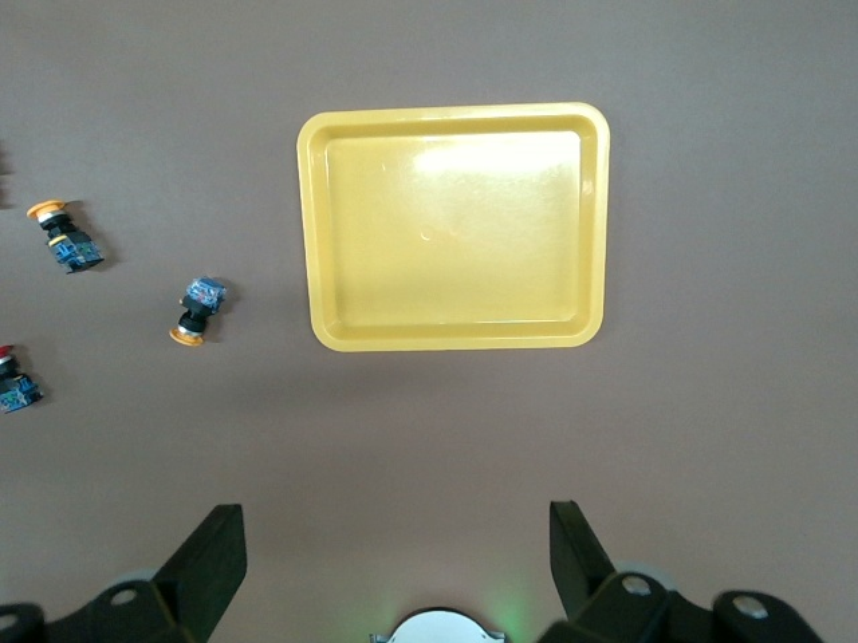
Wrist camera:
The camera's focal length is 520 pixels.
Question: How much is the width of the yellow tray at <456, 228> (mm)?
Answer: 333

Question: Along the viewing direction, how far away is the yellow tray at <456, 228> (mm)?
Answer: 593

Question: Distance between the yellow tray at <456, 228> and the yellow-capped buttons at <62, 235> please
Give it in mm.
Answer: 448

